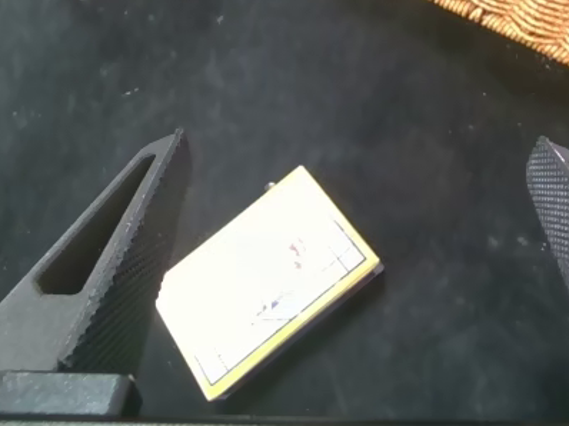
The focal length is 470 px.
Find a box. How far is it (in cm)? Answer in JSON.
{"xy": [270, 275], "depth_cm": 21.5}
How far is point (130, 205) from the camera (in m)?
0.098
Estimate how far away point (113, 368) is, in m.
0.082
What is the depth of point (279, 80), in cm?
27.1
